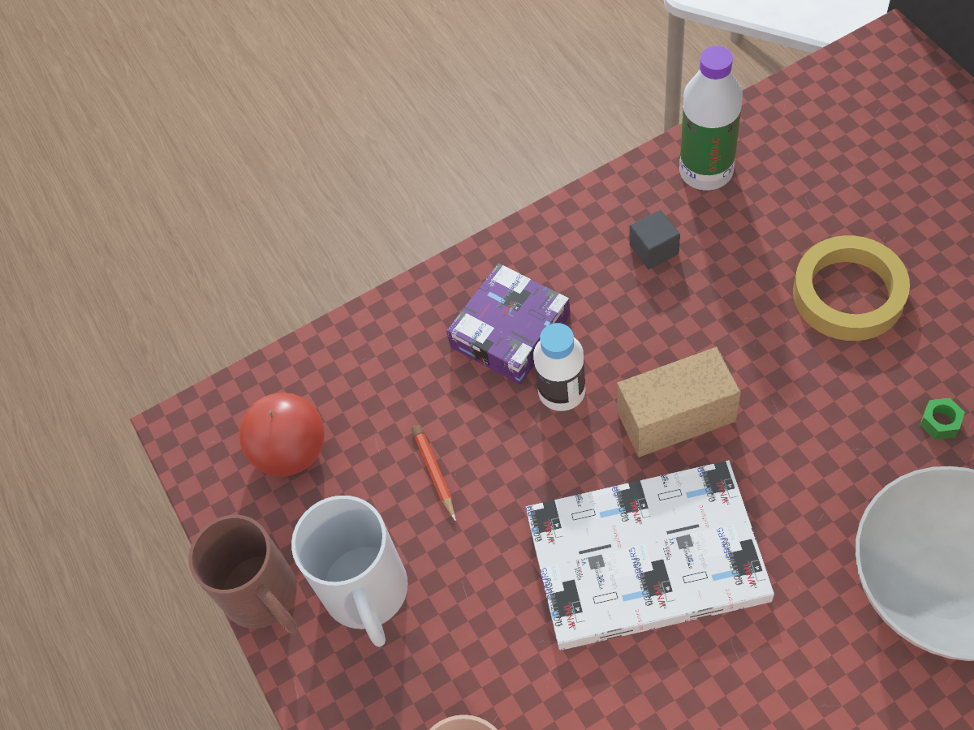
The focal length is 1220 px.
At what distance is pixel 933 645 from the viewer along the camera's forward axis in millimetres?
996

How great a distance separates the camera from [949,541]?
1057mm

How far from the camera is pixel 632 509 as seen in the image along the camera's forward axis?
108.4cm

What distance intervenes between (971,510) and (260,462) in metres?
0.628

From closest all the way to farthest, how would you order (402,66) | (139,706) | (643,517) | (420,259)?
(643,517) < (139,706) < (420,259) < (402,66)

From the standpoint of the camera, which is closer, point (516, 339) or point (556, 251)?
point (516, 339)

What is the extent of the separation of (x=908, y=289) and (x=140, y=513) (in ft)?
4.778

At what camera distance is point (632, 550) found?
3.494 ft

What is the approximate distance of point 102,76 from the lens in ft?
8.826

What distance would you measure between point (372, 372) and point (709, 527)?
0.362 metres

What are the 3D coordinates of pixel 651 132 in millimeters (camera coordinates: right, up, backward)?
(332, 469, -2461)

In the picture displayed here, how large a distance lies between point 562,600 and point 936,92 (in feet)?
2.285

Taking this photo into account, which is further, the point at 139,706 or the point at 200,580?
the point at 139,706

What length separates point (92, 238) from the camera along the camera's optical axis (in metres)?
2.468

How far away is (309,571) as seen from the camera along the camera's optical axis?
1039mm

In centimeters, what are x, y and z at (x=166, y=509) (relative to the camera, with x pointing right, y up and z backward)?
(-56.5, -25.6, -215.2)

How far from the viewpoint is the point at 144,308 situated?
2.370 metres

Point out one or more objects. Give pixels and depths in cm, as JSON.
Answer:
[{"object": "bottle", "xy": [710, 122], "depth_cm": 118.0}, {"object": "mug", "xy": [344, 554], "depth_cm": 110.7}]
